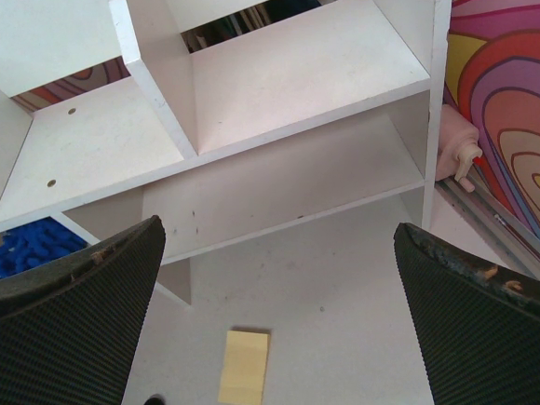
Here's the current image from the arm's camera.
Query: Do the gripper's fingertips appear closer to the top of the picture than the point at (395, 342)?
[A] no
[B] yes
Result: B
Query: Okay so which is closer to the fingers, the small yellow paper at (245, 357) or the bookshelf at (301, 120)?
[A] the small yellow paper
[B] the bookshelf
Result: B
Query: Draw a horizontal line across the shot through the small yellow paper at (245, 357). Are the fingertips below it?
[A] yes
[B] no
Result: B
